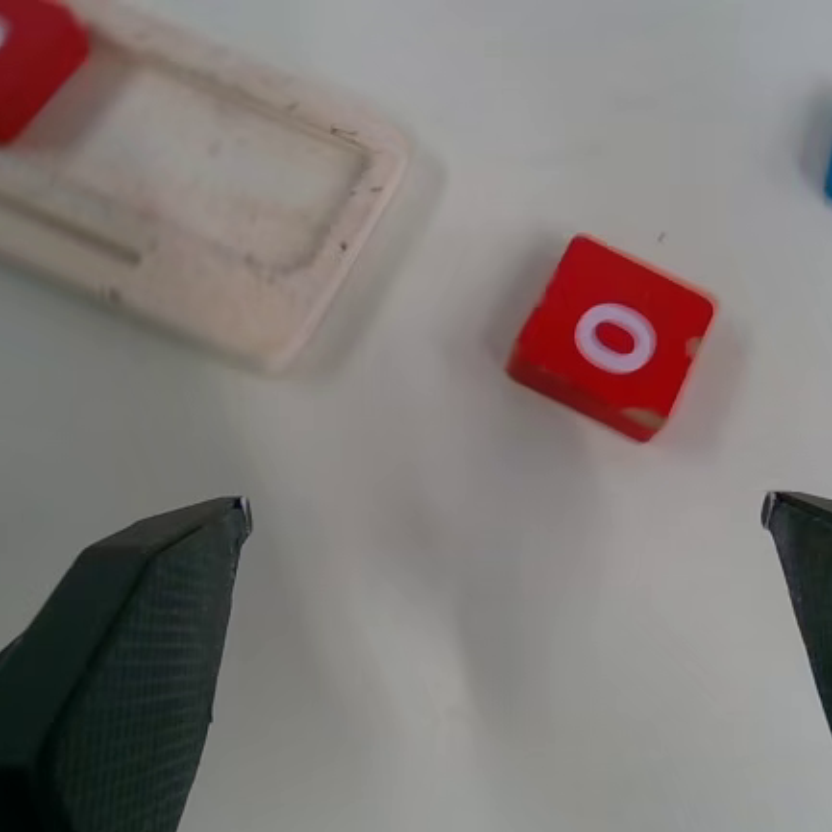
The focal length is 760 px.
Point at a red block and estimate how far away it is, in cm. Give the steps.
Pixel: (610, 341)
Edges: (542, 303), (687, 374)
Span in the image = √((687 − 542)² + (374 − 303)²) = 161 px
Actual span ≈ 3.1 cm
Distance from the camera = focal length × actual span ÷ span in the image = 760 × 3.1 ÷ 161 = 14.6 cm
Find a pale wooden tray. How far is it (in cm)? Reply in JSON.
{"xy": [196, 187], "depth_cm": 15.2}
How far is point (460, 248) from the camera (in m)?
0.162
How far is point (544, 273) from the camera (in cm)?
16.2
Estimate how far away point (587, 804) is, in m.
0.133
